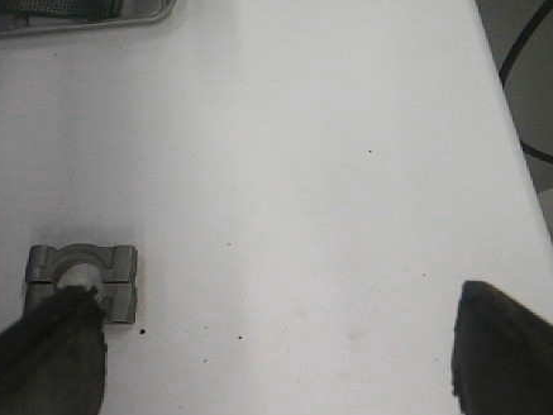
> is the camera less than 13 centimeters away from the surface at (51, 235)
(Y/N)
N.
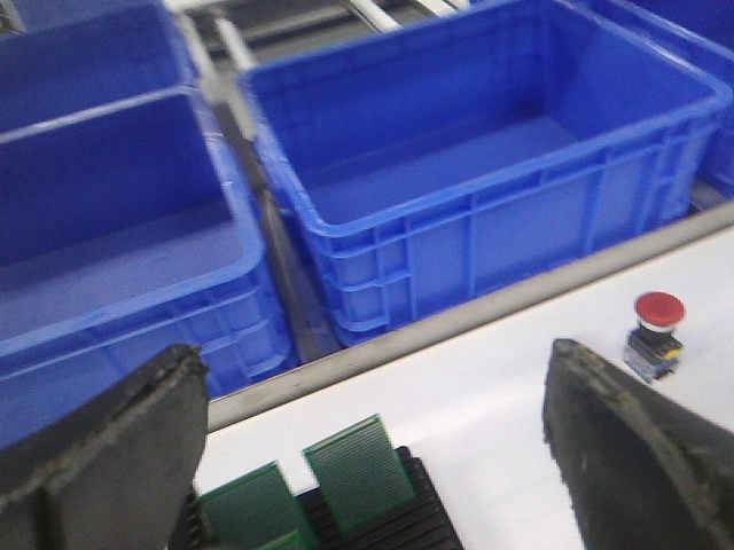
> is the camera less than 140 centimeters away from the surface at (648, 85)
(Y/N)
Y.
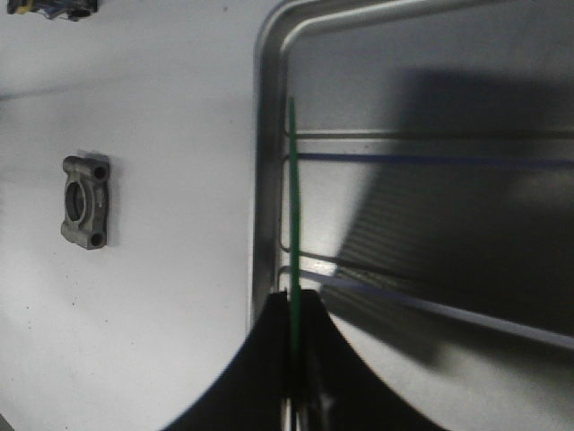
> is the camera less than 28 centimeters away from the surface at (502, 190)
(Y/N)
Y.
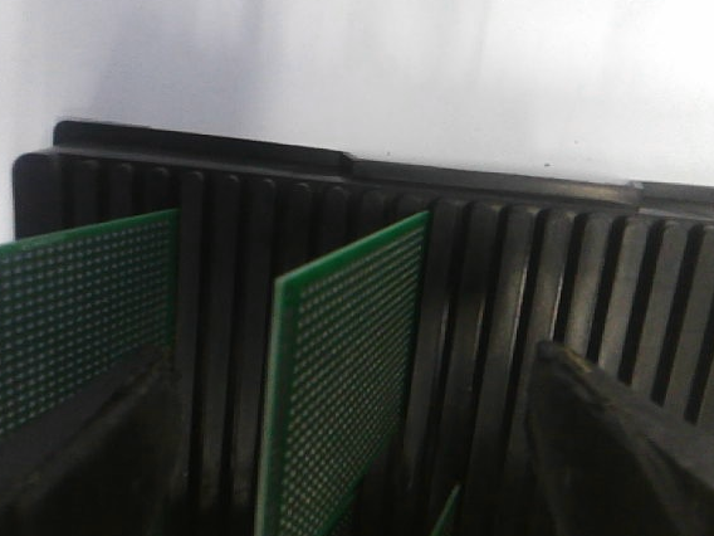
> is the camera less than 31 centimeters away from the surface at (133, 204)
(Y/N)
Y.
